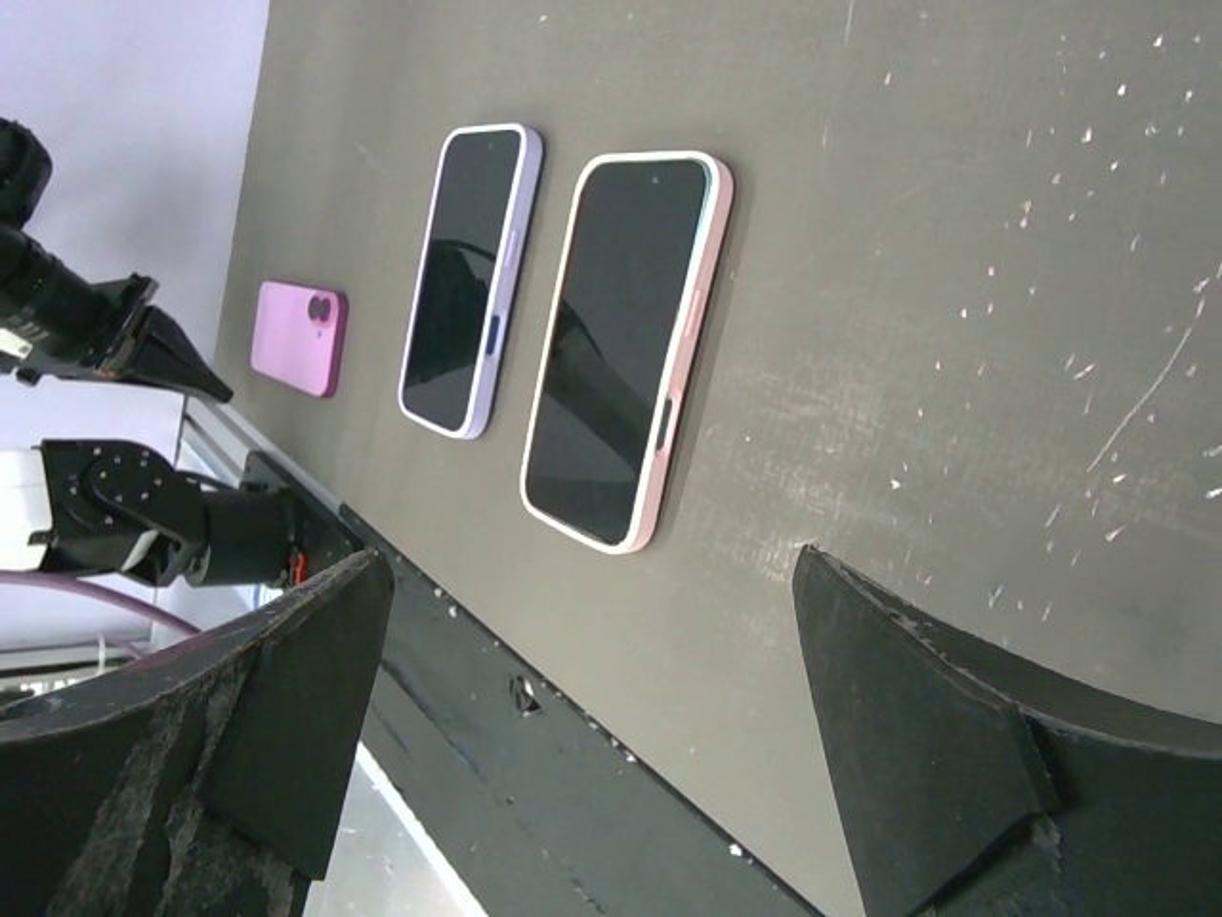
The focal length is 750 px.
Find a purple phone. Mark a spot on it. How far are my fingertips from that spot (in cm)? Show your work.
Where the fingertips would meet: at (591, 566), depth: about 14.9 cm
Purple phone: at (298, 319), depth: about 52.5 cm
Forward = object depth - fingertip depth = 52.5 - 14.9 = 37.6 cm
Right of the fingertips: about -21.6 cm
Down from the fingertips: about -12.2 cm
Distance = sqrt(forward^2 + right^2 + down^2) = sqrt(37.6^2 + (-21.6)^2 + (-12.2)^2) = 45.0 cm
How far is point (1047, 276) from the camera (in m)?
0.19
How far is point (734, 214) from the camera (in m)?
0.27
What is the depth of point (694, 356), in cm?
27.8
